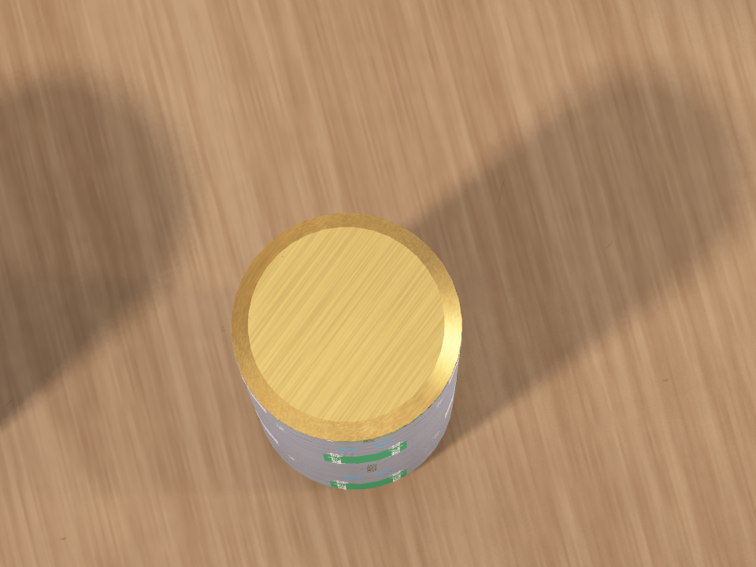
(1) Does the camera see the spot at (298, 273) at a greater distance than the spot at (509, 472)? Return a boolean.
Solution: False
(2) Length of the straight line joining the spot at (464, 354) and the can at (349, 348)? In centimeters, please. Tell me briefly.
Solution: About 13.8 centimetres.
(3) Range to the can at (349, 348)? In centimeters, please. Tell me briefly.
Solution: 72.4 centimetres from the camera.
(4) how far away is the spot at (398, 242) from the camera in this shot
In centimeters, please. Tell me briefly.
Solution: It's roughly 72.7 centimetres from the lens.
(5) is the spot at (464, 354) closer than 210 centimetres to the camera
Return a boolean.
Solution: True
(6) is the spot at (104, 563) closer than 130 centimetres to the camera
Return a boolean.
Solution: True
